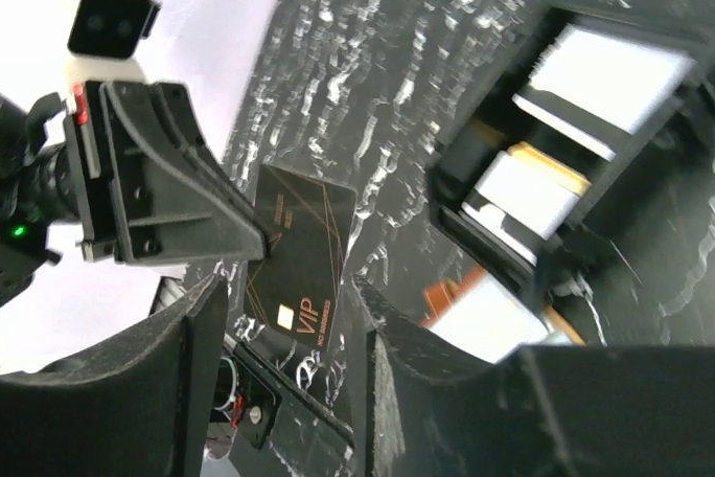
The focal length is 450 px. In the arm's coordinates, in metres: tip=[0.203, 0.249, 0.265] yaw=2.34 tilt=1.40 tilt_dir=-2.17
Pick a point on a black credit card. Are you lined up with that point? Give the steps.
Black credit card: pixel (303, 205)
Spot straight below the gripper: (587, 357)
Offset right in the image: about -0.028 m
Offset up in the image: about 0.053 m
Image right, in the arm's axes = (cos(yaw), sin(yaw)) = (cos(2.34), sin(2.34)) = (-0.696, 0.718)
Image up, in the arm's axes = (-sin(yaw), cos(yaw)) = (-0.718, -0.696)
Move = offset right * image right + offset up * image up = -0.028 * (-0.696, 0.718) + 0.053 * (-0.718, -0.696) = (-0.019, -0.057) m
New position = tip + move = (0.203, 0.249) + (-0.019, -0.057) = (0.184, 0.192) m
Length of the move = sqrt((-0.019)^2 + (-0.057)^2) = 0.060 m
Lined up (within 0.02 m)? 0.060 >= 0.02, so no
